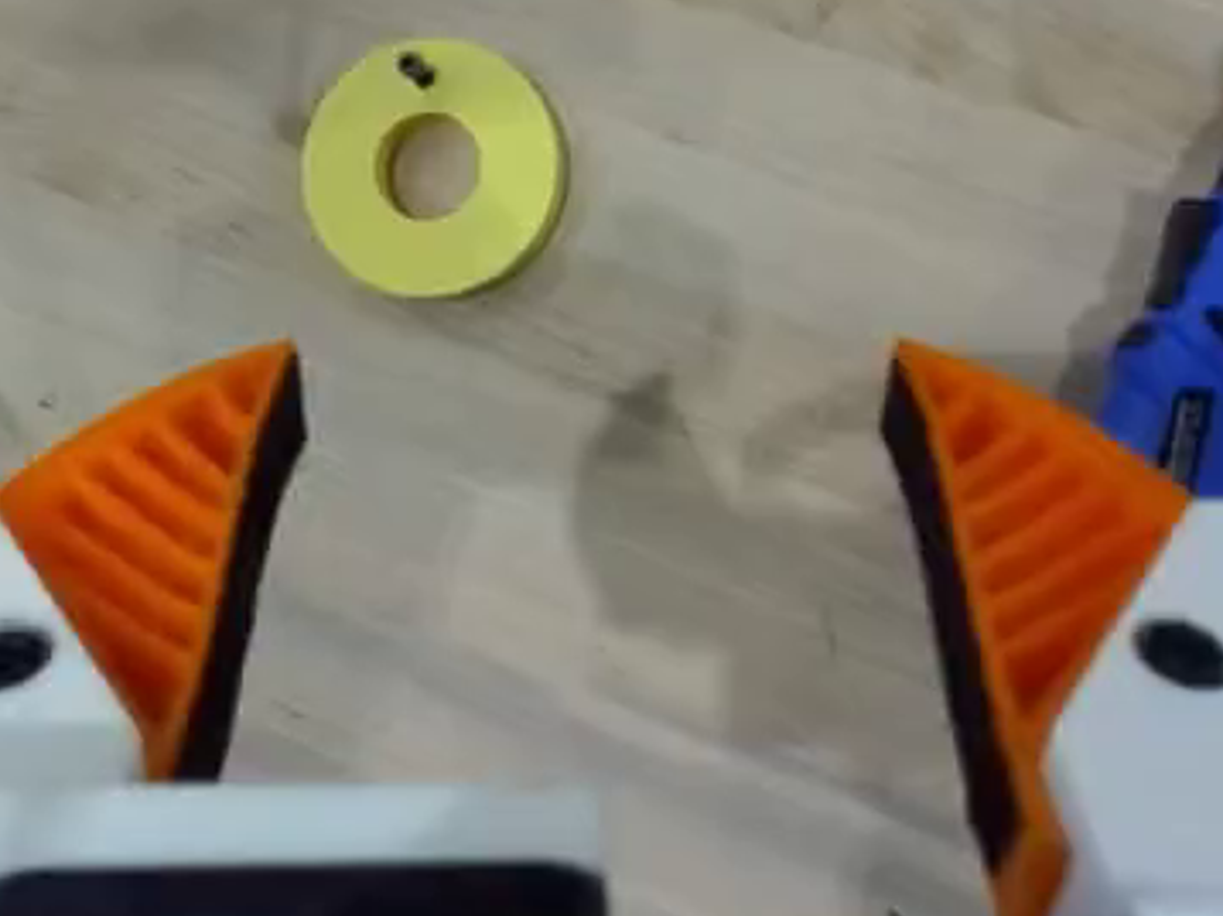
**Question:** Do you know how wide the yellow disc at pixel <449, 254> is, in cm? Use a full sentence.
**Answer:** Measured across, the yellow disc at pixel <449, 254> comes to 9.0cm.

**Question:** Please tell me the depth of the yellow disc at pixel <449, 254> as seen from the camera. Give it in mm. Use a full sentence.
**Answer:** In this image, the depth of the yellow disc at pixel <449, 254> is roughly 420mm.

